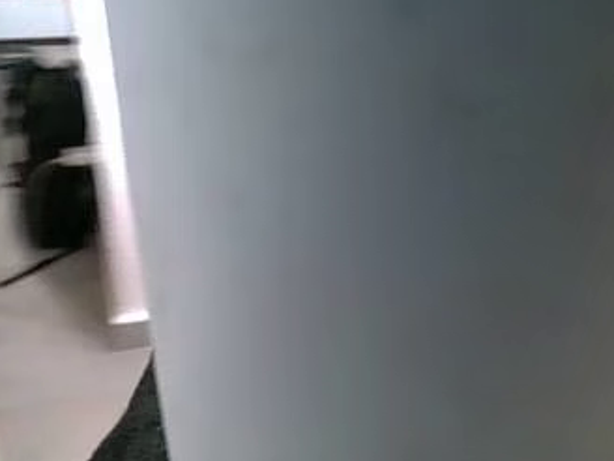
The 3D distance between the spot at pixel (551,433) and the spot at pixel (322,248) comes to 0.021 metres.
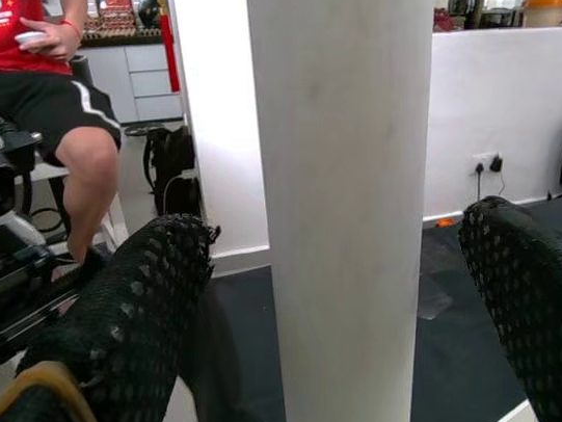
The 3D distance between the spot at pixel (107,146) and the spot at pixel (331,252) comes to 0.972 metres.
